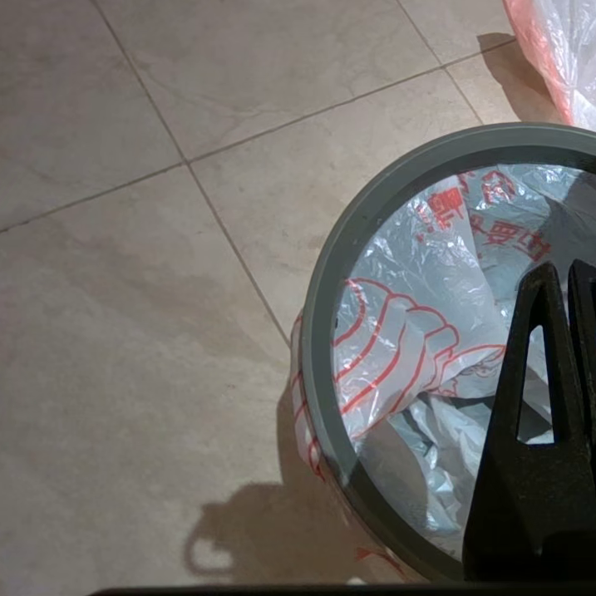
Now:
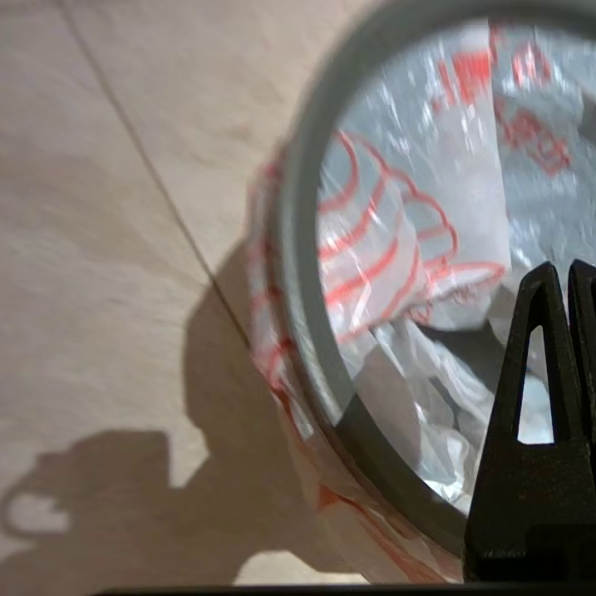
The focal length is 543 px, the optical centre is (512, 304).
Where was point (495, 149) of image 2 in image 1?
[474, 257]
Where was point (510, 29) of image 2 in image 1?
[467, 178]
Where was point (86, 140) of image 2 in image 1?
[206, 263]
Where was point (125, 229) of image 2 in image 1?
[235, 329]
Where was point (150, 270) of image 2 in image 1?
[253, 360]
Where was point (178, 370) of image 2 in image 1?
[276, 439]
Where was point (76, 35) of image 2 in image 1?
[199, 185]
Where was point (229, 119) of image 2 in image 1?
[307, 232]
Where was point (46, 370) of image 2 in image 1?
[185, 444]
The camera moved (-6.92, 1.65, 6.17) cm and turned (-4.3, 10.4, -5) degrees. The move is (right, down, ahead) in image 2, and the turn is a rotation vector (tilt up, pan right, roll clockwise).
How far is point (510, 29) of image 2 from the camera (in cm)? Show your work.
Match in image 1: (467, 178)
Lens distortion: small
With the camera's turn undone = (467, 178) rotated by (4.3, -10.4, 5) degrees = (377, 121)
Shift in x = 377 - 510 = -133 px
Pixels from centre = 377 - 512 = -135 px
Depth = (focal length × move right - pixels from centre × move ahead) / shift = (543 × (-6.92) - (-135) × 6.17) / (-133) = (-3757.56 - (-832.95)) / (-133) = -2924.61 / (-133) = 22.0 cm
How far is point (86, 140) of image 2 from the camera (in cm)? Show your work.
Match in image 1: (206, 263)
Lens distortion: small
With the camera's turn undone = (206, 263) rotated by (4.3, -10.4, 5) degrees = (63, 178)
Shift in y = 178 - 140 = 38 px
Pixels from centre = 178 - 304 = -126 px
Depth = (focal length × move down - pixels from centre × move ahead) / shift = (543 × 1.65 - (-126) × 6.17) / 38 = (895.95 - (-777.42)) / 38 = 1673.37 / 38 = 44.0 cm
